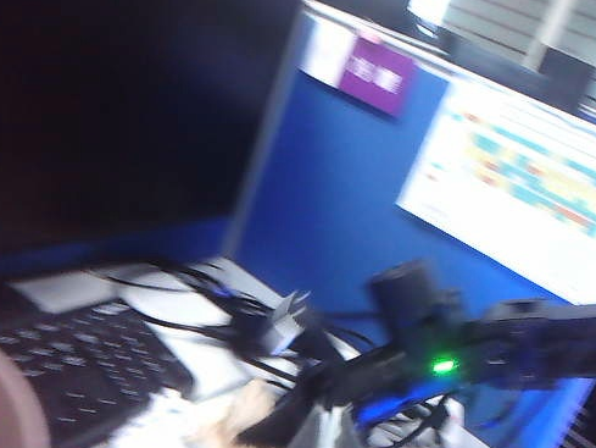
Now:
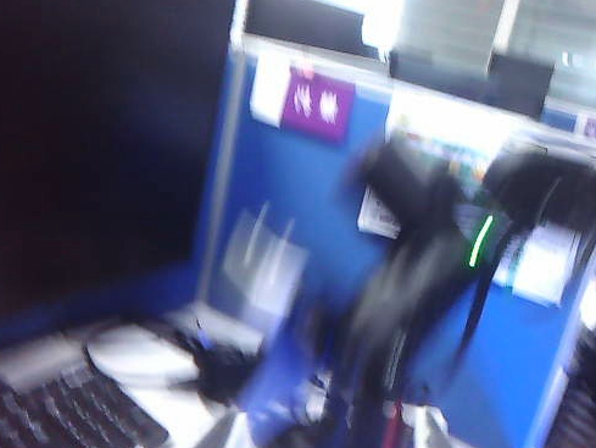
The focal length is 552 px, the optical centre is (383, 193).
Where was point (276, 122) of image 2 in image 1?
[334, 82]
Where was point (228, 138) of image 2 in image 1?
[279, 94]
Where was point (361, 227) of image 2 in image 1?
[405, 204]
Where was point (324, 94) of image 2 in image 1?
[388, 63]
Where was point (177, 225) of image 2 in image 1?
[229, 173]
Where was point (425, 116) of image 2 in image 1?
[492, 100]
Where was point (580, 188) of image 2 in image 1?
moved
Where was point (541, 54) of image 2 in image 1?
[584, 58]
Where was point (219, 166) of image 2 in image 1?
[266, 121]
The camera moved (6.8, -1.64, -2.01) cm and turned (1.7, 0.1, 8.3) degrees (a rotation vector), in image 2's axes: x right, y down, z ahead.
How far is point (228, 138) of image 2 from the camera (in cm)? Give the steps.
In image 1: (279, 94)
Lens distortion: small
With the camera's turn undone = (279, 94) rotated by (-1.7, -0.1, -8.3) degrees = (267, 127)
Parallax in x = 267 - 228 = 39 px
Pixels from centre = 267 - 383 = -116 px
Depth = (focal length * move right - pixels from centre * move ahead) / parallax = (552 * 6.8 - (-116) * (-2.01)) / 39 = (3753.6 - 233.16) / 39 = 3520.44 / 39 = 90.3 cm
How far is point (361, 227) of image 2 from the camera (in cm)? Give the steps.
In image 1: (405, 204)
Lens distortion: small
With the camera's turn undone = (405, 204) rotated by (-1.7, -0.1, -8.3) degrees = (407, 217)
Parallax in x = 407 - 361 = 46 px
Pixels from centre = 407 - 383 = 24 px
Depth = (focal length * move right - pixels from centre * move ahead) / parallax = (552 * 6.8 - 24 * (-2.01)) / 46 = (3753.6 - (-48.24)) / 46 = 3801.84 / 46 = 82.6 cm
